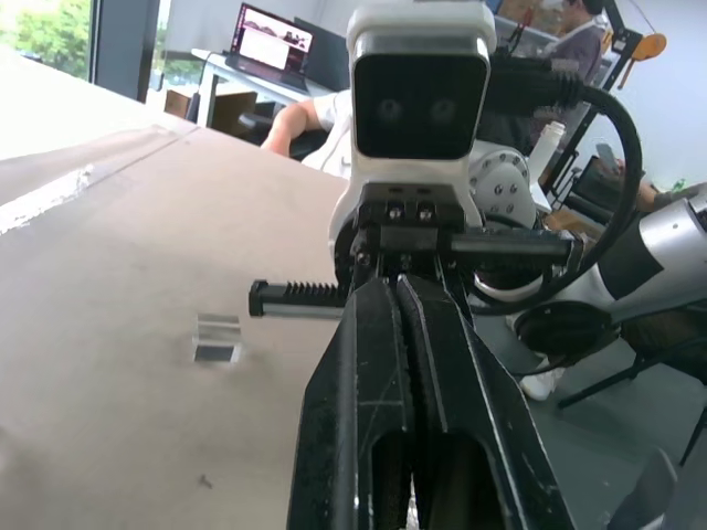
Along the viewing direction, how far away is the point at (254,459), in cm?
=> 23.2 centimetres
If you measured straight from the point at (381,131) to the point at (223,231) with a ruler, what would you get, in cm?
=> 30.9 centimetres
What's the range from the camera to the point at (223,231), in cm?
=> 42.6 centimetres
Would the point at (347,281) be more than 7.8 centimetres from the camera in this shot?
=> Yes
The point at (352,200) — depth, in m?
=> 0.167 metres
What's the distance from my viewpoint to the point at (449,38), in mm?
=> 129 millimetres
